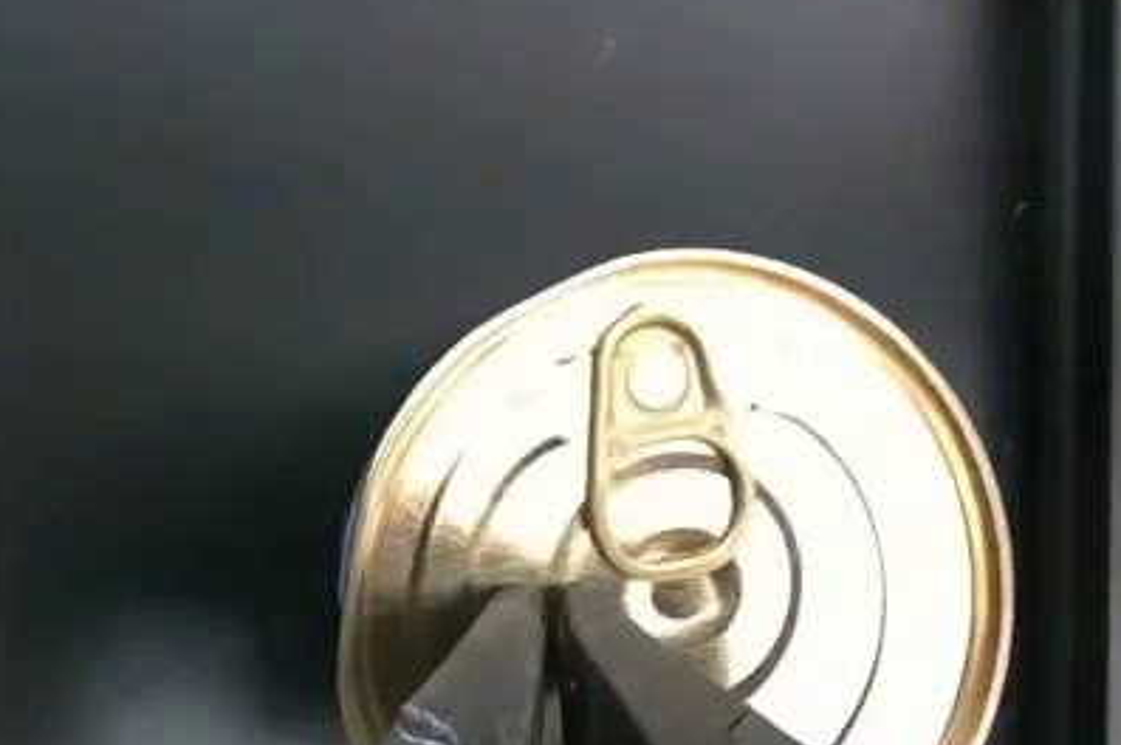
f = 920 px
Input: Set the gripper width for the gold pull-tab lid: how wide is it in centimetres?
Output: 1.7 cm.
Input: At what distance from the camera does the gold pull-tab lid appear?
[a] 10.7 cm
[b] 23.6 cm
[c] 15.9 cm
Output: a
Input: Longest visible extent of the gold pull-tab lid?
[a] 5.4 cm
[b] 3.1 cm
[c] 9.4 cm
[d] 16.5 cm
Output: b
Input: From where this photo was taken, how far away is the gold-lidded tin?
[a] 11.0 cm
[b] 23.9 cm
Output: a
